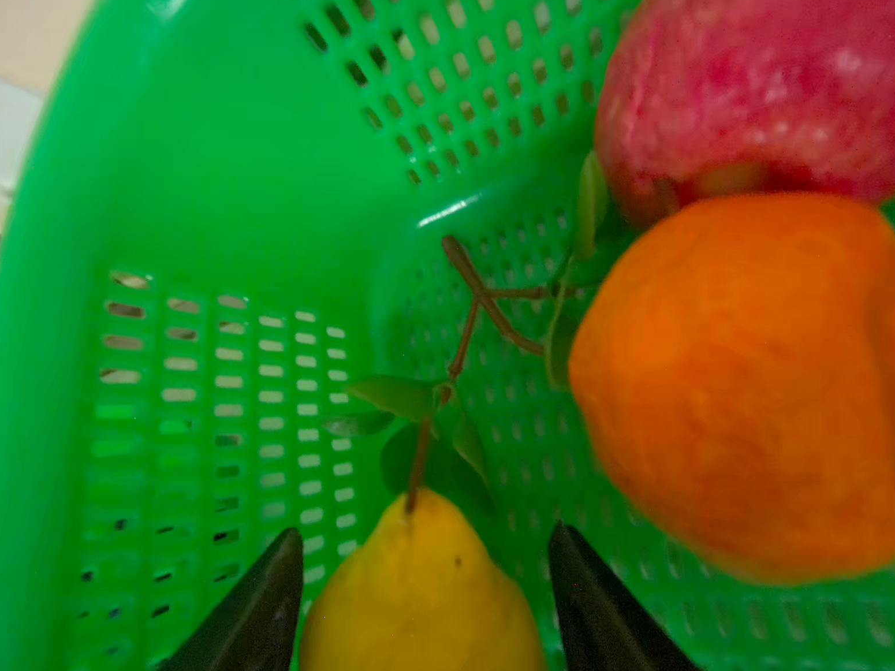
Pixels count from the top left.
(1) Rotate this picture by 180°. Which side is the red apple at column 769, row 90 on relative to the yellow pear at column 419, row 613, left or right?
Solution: Left
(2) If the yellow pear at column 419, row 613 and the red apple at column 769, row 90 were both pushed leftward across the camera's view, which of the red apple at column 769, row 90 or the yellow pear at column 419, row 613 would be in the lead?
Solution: The yellow pear
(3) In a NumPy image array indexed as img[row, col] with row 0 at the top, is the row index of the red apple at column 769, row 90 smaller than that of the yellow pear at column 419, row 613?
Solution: Yes
